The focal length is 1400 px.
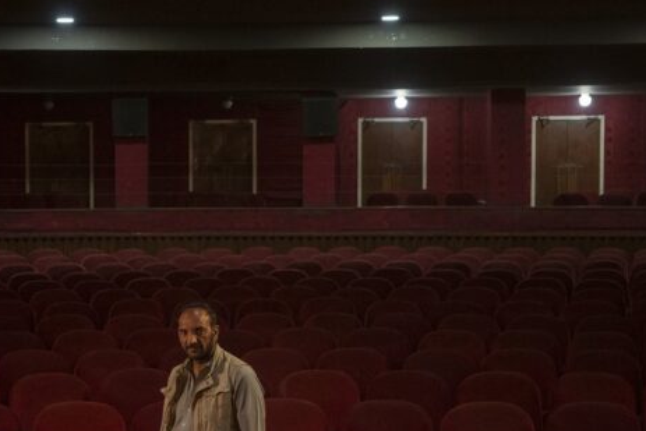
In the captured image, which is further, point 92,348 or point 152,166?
point 152,166

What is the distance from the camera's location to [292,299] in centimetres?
1394

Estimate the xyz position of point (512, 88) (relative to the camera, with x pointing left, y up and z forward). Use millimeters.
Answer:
(-3321, 2225, 25039)

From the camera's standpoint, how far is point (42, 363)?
34.1 feet

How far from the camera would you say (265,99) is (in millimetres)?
27169

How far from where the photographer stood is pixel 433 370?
34.3 ft

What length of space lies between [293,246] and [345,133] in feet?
18.5

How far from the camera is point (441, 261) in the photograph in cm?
1819

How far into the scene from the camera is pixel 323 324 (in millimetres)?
12293

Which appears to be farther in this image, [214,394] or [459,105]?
[459,105]

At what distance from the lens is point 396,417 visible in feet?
28.3

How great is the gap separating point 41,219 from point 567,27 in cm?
863

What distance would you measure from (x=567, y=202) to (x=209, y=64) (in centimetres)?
654

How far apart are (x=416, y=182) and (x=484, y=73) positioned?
386 centimetres

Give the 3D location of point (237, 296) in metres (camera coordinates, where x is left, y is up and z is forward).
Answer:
(0.86, -0.82, 14.06)

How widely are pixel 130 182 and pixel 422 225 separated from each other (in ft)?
17.7

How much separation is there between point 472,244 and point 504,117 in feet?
11.7

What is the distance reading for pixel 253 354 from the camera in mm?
10480

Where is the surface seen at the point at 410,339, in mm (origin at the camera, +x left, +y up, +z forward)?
(-754, -1071, 12084)

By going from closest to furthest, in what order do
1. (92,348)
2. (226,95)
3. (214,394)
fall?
(214,394)
(92,348)
(226,95)

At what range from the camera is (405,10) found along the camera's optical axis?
20.4 meters

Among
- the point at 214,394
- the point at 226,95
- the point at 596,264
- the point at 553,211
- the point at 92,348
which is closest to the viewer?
the point at 214,394

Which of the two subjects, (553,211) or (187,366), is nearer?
(187,366)
